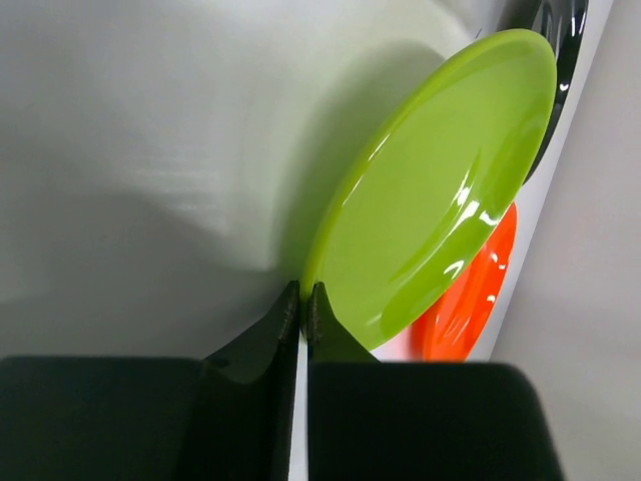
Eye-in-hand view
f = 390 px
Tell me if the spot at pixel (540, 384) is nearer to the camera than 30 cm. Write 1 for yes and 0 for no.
0
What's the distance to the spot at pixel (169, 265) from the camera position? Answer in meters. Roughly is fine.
about 0.11 m
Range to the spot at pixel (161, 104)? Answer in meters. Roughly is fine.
about 0.09 m
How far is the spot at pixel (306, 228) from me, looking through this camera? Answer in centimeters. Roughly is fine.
about 15 cm
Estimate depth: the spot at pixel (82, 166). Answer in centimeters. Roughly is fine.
about 8 cm
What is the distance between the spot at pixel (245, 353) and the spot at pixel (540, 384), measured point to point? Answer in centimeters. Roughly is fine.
about 58 cm
